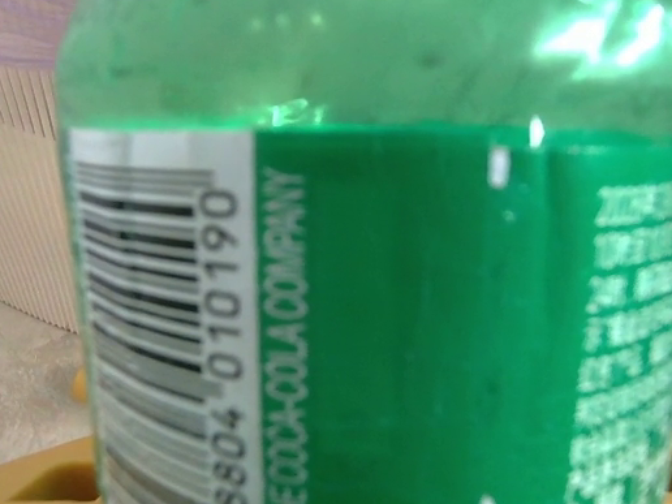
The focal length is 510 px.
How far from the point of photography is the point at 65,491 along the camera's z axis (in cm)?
6.3

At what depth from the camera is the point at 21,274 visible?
0.37 meters

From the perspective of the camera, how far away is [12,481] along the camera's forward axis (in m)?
0.07

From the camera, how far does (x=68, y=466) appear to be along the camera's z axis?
69mm

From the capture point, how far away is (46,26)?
0.696ft

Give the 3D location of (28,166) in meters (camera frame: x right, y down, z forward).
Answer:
(-0.168, -0.047, 0.282)

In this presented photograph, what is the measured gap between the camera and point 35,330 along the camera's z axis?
1.334 feet

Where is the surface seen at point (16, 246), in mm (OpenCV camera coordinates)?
(-212, -4, 346)

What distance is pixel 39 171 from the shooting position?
0.28m

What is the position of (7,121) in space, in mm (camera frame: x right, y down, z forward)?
(-167, -66, 262)

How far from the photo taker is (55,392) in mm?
377

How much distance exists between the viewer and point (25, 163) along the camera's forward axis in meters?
0.28
